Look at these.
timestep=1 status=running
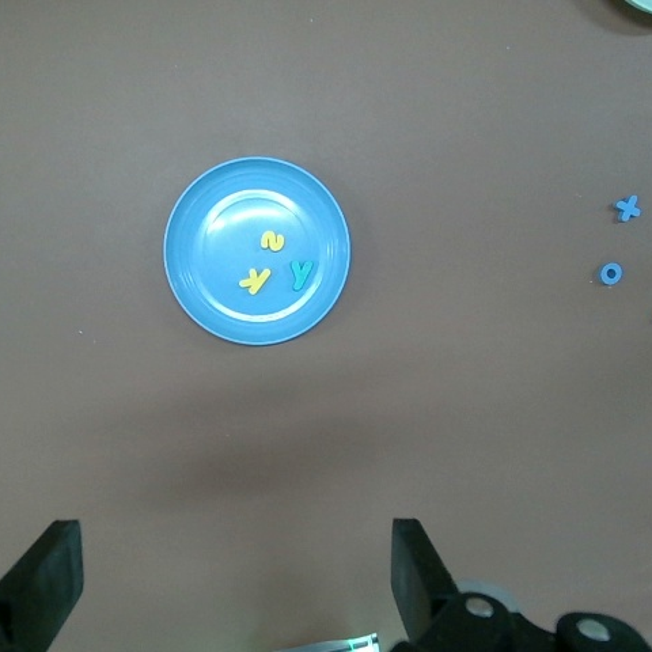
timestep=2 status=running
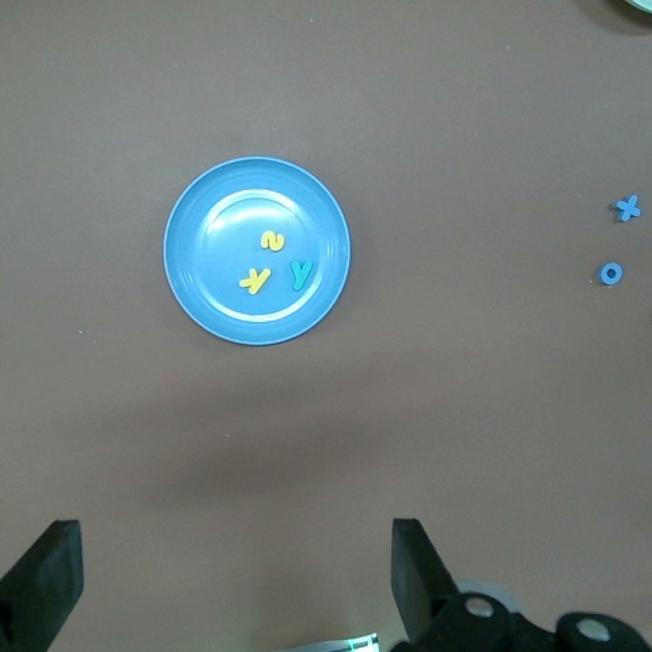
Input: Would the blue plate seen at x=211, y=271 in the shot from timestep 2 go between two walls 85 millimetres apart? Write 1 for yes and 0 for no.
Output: 0
